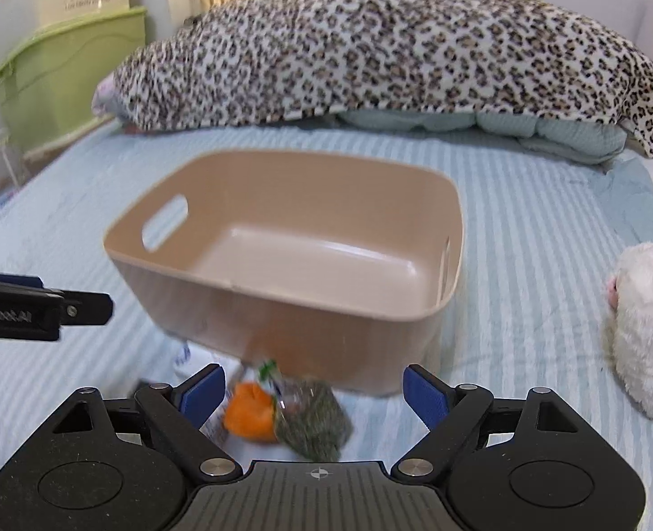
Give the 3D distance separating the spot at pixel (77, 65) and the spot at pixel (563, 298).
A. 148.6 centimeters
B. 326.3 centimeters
A
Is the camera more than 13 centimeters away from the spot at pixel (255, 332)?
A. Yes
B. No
A
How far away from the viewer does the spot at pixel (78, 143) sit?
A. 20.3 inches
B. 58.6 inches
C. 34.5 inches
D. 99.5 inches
C
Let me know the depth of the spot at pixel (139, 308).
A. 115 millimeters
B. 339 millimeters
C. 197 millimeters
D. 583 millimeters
B
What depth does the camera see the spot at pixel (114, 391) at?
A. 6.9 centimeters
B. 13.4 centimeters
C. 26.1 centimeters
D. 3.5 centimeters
C
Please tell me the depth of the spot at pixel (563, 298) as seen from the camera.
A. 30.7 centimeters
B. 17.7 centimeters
A
